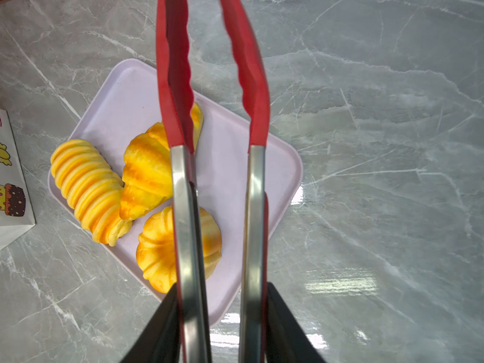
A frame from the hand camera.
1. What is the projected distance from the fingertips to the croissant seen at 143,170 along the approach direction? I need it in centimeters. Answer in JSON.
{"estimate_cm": 13.2}
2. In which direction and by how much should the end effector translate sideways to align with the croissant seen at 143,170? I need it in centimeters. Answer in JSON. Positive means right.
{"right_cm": -8.6}
